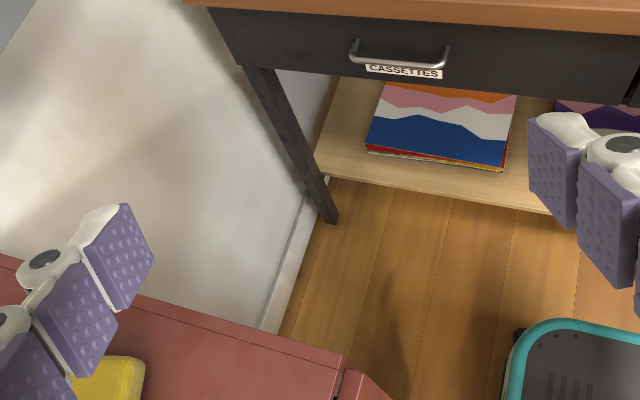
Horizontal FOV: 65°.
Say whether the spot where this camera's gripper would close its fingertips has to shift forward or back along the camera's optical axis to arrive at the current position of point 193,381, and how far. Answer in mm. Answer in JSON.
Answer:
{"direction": "forward", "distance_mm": 260}

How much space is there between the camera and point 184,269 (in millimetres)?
887

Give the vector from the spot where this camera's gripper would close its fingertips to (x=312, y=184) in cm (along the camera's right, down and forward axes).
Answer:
(-2.0, -3.6, 107.6)

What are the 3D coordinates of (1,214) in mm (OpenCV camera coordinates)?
(-339, 15, 536)

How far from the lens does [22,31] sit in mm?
520

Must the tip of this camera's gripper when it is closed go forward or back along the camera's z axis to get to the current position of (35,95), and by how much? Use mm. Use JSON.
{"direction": "forward", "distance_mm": 398}

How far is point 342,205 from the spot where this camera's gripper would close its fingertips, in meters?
1.32

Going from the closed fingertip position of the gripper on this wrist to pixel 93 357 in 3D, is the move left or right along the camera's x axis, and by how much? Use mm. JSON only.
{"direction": "left", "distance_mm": 56}

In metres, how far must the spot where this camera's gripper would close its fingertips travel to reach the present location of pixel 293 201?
1.16

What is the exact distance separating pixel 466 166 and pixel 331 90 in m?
0.47

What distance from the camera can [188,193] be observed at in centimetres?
85.5

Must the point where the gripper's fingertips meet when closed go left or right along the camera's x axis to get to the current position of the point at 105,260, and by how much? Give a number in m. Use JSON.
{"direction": "left", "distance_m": 0.059}

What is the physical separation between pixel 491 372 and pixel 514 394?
0.813 feet

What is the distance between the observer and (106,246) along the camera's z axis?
0.442 feet

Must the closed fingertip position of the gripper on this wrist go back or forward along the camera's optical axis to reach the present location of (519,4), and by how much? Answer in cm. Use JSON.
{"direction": "forward", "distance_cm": 38.7}

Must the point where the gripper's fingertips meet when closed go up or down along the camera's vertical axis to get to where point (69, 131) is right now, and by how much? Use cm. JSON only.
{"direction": "up", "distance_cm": 8.0}

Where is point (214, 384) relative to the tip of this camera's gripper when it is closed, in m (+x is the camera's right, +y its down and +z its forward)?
(-0.087, 0.150, 0.255)

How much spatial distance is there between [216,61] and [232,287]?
1.553 feet

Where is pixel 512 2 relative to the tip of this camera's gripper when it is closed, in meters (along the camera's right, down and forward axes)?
(0.204, -0.210, 0.389)

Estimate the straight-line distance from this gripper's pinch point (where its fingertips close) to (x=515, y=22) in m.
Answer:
0.50
